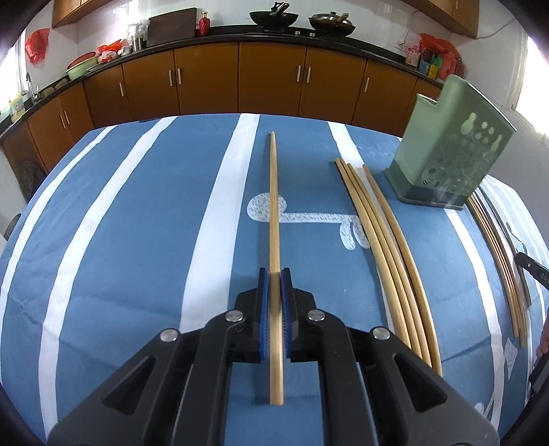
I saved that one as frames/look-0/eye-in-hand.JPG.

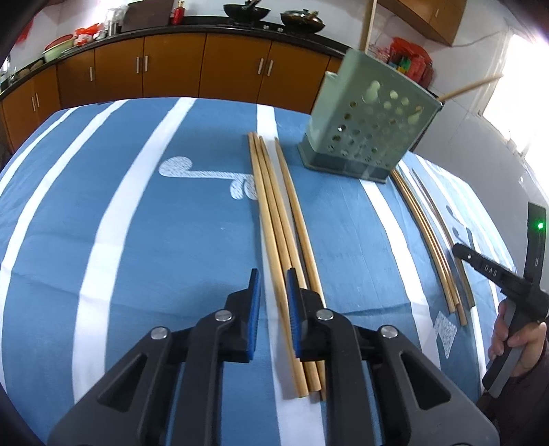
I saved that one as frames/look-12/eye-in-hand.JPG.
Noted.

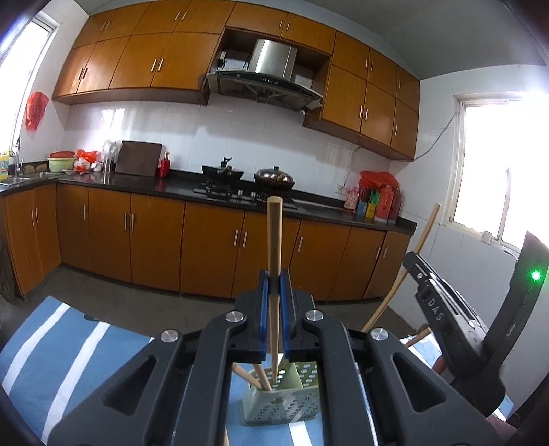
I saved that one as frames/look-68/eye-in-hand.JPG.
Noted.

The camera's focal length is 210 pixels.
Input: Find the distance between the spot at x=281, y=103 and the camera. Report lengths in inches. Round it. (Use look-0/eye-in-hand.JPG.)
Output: 46
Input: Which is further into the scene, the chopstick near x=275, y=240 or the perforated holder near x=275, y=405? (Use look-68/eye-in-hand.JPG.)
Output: perforated holder
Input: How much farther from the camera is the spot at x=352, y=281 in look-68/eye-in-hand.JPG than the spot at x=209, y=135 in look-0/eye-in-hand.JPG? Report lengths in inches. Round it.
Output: 57
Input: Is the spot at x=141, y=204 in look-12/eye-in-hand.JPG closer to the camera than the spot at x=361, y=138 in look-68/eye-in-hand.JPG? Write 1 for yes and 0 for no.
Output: 1
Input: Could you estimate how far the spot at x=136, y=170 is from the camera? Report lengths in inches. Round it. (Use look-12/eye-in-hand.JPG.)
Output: 7
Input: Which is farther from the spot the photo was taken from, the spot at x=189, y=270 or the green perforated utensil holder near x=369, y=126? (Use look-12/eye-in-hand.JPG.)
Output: green perforated utensil holder near x=369, y=126
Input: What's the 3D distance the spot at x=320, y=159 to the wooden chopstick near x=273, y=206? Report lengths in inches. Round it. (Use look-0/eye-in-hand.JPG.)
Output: 4
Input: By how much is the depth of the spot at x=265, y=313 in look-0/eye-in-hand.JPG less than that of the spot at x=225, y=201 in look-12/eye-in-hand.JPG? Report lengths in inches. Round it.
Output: 4
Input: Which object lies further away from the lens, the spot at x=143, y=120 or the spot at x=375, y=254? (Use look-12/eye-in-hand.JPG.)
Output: spot at x=143, y=120
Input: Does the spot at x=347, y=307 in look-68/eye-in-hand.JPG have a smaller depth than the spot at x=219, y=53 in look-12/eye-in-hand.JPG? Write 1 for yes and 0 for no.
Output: 0
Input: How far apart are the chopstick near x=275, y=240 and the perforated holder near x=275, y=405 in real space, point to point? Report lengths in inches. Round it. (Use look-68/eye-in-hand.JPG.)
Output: 10
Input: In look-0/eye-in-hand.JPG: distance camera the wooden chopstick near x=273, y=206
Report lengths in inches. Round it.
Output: 6
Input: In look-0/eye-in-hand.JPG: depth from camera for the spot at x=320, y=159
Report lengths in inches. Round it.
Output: 9
